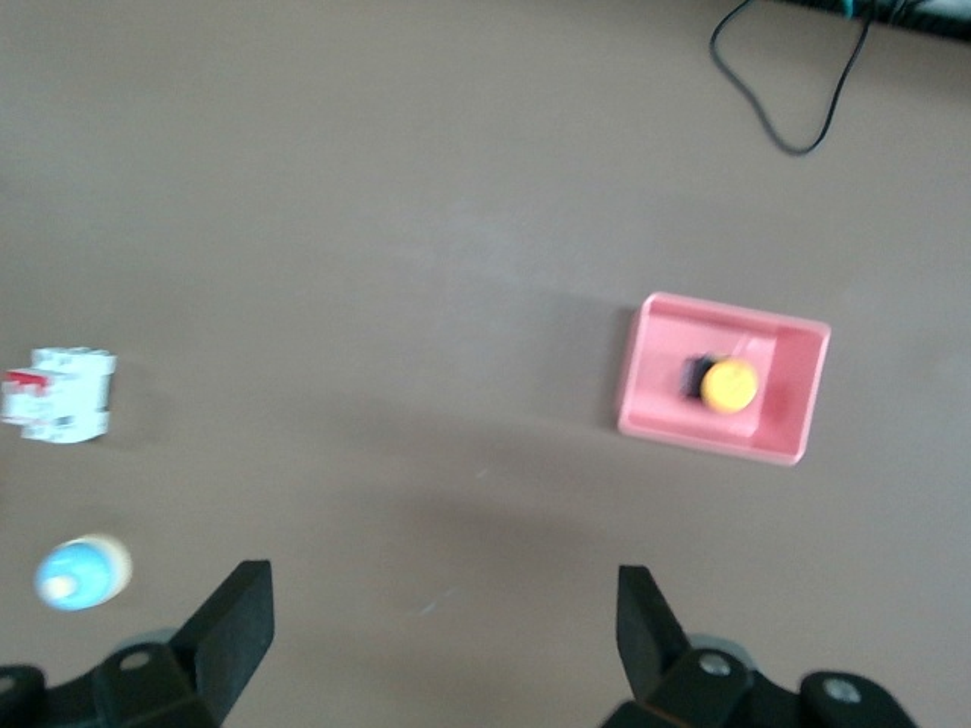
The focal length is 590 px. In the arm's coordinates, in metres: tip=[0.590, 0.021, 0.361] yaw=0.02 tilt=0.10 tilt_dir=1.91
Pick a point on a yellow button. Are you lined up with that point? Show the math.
Yellow button: at (730, 385)
Going straight down, the gripper lands at: (486, 423)
Error right in the image ≈ 0.188 m
Error up in the image ≈ 0.035 m
Image right, in the arm's axes = (cos(yaw), sin(yaw)) = (cos(0.02), sin(0.02)) = (1.000, 0.020)
Image up, in the arm's axes = (-sin(yaw), cos(yaw)) = (-0.020, 1.000)
Move = error right × image right + error up × image up = 0.188 × (1.000, 0.020) + 0.035 × (-0.020, 1.000) = (0.187, 0.039) m
New position = tip + move = (0.590, 0.021) + (0.187, 0.039) = (0.777, 0.060) m
Length of the move = √(0.187² + 0.039²) = 0.191 m
Lined up (within 0.02 m)? 0.191 ≥ 0.02, so no
